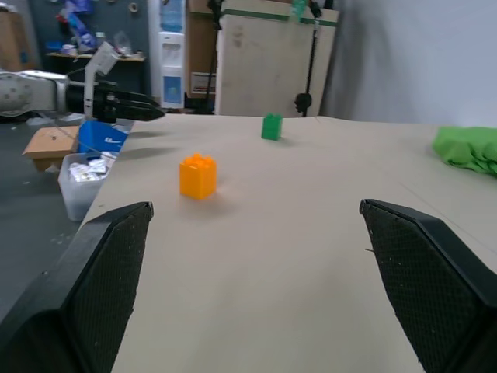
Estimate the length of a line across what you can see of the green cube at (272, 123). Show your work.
Physical span: about 4.8 cm
Edge pixels: (270, 139), (274, 114)
Span in the image = sqrt((274 - 270)^2 + (139 - 114)^2) = 25 px
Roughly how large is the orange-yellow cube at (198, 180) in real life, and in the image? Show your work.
Physical span: about 5.3 cm
Edge pixels: (198, 153), (198, 199)
Span in the image = 199 - 153 = 46 px
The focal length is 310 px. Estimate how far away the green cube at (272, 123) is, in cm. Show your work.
Depth = focal length * physical span / span in the image = 310 * 4.8 / 25 = 59.5 cm
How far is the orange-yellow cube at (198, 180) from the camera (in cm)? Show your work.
Depth = focal length * physical span / span in the image = 310 * 5.3 / 46 = 35.7 cm
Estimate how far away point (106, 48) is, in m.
0.45
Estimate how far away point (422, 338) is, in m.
0.07
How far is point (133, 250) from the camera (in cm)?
8.5
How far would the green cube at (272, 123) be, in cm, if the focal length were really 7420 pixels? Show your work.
Depth = focal length * physical span / span in the image = 7420 * 4.8 / 25 = 1424.6 cm
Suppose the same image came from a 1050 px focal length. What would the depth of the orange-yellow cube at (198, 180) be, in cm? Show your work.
Depth = focal length * physical span / span in the image = 1050 * 5.3 / 46 = 121.0 cm
